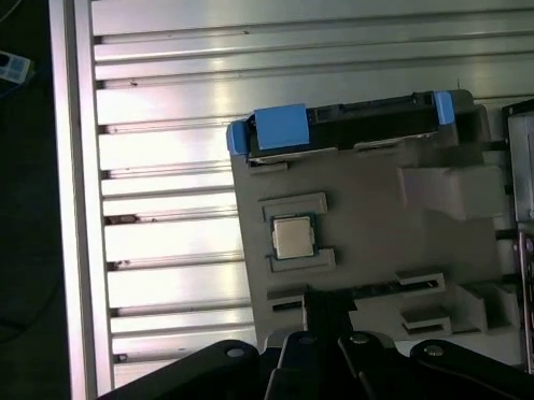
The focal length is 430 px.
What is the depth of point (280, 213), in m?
0.357
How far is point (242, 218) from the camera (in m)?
0.364
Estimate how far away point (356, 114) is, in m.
0.223
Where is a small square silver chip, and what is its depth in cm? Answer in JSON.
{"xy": [292, 232], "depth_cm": 35.2}
